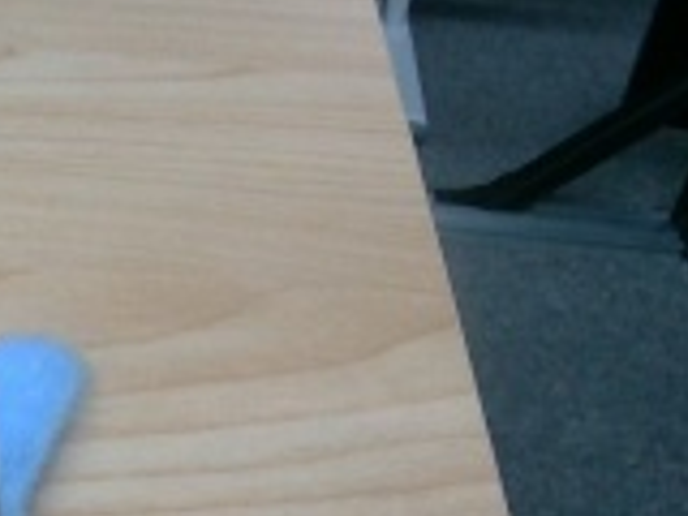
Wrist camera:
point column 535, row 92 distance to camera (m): 1.651
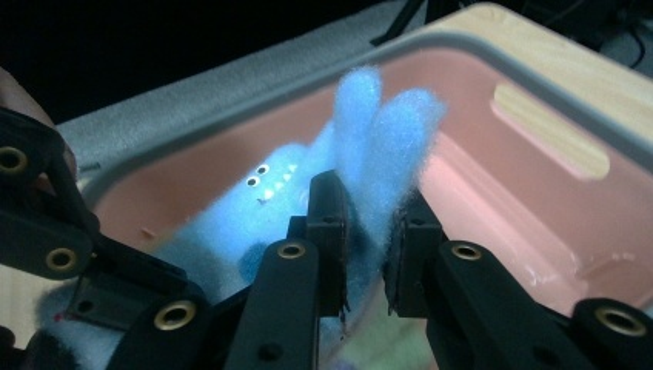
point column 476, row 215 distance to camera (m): 0.243
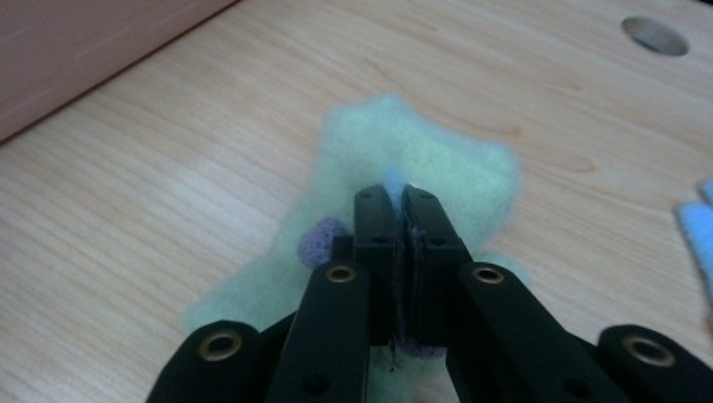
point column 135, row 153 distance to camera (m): 0.162
